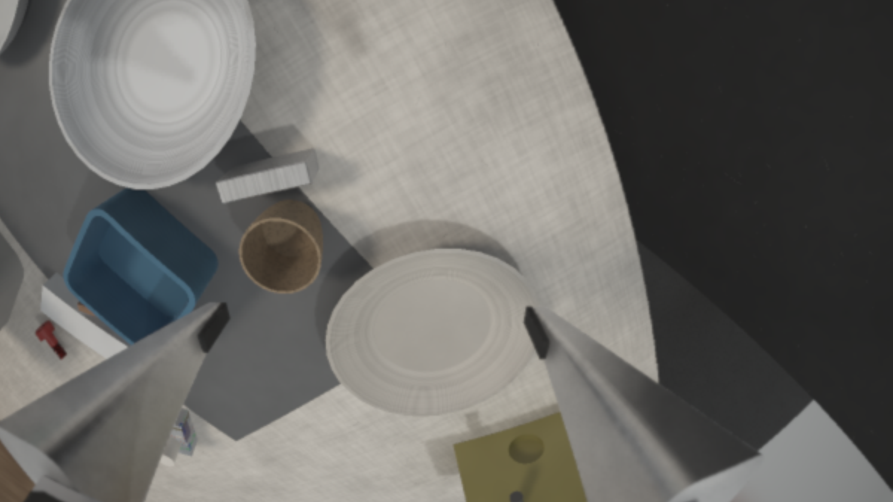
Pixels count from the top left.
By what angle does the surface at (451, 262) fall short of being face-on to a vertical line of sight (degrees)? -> 35
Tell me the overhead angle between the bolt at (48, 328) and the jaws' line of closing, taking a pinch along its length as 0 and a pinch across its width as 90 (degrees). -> 71
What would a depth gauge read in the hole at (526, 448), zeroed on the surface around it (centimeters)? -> 1.2
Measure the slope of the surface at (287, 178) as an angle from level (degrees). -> 0
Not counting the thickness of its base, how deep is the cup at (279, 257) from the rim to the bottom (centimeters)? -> 3.8
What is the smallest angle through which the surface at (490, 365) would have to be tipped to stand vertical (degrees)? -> 56
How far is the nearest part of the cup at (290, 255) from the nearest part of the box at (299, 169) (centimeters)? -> 1.2
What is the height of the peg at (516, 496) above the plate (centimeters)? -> 2.8
